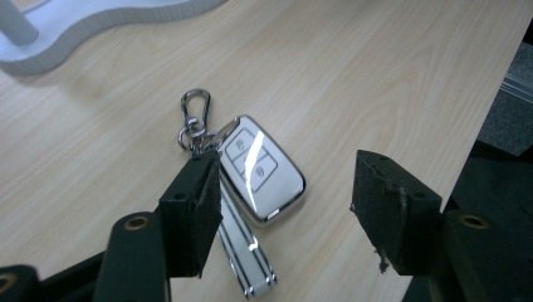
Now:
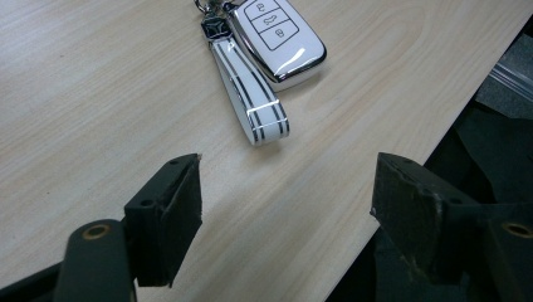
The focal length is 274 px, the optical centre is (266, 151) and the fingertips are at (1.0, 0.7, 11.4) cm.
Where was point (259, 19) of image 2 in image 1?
[239, 158]
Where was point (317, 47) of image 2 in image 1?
[296, 179]
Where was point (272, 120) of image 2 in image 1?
[260, 279]
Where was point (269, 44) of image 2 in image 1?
[251, 186]
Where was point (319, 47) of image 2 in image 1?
[298, 179]
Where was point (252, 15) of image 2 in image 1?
[232, 155]
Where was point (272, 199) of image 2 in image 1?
out of view
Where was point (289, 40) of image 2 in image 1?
[269, 179]
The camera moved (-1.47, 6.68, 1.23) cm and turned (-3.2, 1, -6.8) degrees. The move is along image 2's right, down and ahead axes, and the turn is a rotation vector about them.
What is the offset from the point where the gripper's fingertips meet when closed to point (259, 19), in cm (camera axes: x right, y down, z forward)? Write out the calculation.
Same point in image 1: (239, 158)
Lens distortion: small
With the camera's turn undone = (239, 158) rotated by (3.2, -1, 6.8) degrees = (234, 139)
Parallax in y = 139 - 19 = 120 px
Pixels from centre = 139 - 151 = -12 px
Depth = (focal length × move down - pixels from centre × move ahead) / parallax = (274 × 6.68 - (-12) × 1.23) / 120 = (1830.32 - (-14.76)) / 120 = 1845.08 / 120 = 15.4 cm
Right of the camera = (x - centre x) × depth / focal length = (259 - 266) × 15.4 / 274 = -0.4 cm
Down from the camera = (y - centre y) × depth / focal length = (19 - 151) × 15.4 / 274 = -7.4 cm
From the fingertips = (right, down, depth) - fingertips = (-0.4, -7.4, 15.4) - (1.0, 0.7, 11.4) = (-1.4, -8.1, 4.0) cm
If I closed now, would that point be between the fingertips? no
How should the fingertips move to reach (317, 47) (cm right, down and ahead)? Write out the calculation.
Same point in image 1: (296, 179)
Lens distortion: small
With the camera's turn undone = (296, 179) rotated by (3.2, -1, 6.8) degrees = (288, 167)
Parallax in y = 167 - 47 = 120 px
Pixels from centre = 167 - 151 = 16 px
Depth = (focal length × move down - pixels from centre × move ahead) / parallax = (274 × 6.68 - 16 × 1.23) / 120 = (1830.32 - 19.68) / 120 = 1810.64 / 120 = 15.1 cm
Right of the camera = (x - centre x) × depth / focal length = (317 - 266) × 15.1 / 274 = 2.8 cm
Down from the camera = (y - centre y) × depth / focal length = (47 - 151) × 15.1 / 274 = -5.7 cm
From the fingertips = (right, down, depth) - fingertips = (2.8, -5.7, 15.1) - (1.0, 0.7, 11.4) = (1.8, -6.4, 3.7) cm
If I closed now, would that point be between the fingertips? no
